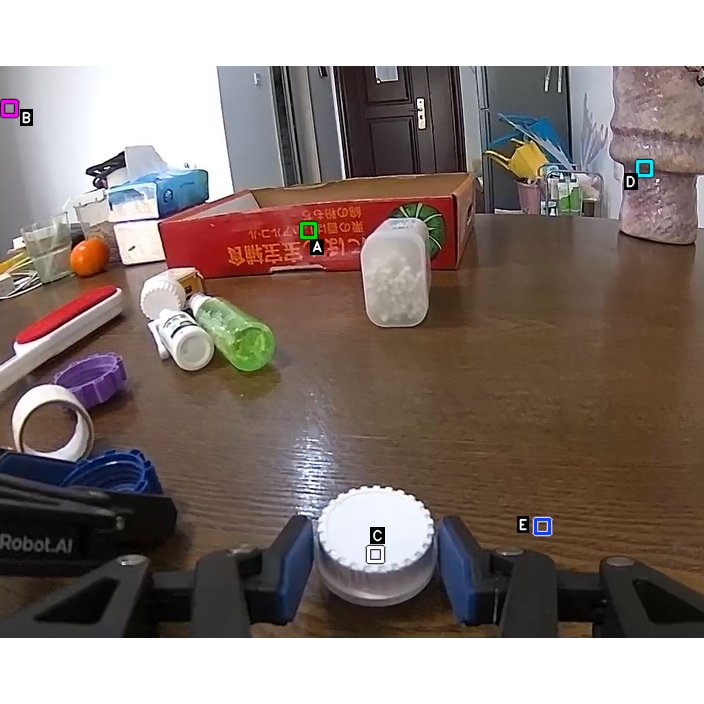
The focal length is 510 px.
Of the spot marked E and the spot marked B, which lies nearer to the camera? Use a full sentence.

Measured from the camera, the closer of the spot marked E and the spot marked B is the spot marked E.

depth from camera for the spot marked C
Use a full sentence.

Relative to the camera, the spot marked C sits at a depth of 12.9 cm.

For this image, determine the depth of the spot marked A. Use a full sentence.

Along the camera's viewing axis, the spot marked A is 49.1 cm out.

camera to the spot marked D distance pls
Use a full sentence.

The picture puts the spot marked D at a depth of 51.5 cm.

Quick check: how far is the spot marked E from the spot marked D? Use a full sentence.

The spot marked D lies at a distance from the spot marked E of about 52.8 cm.

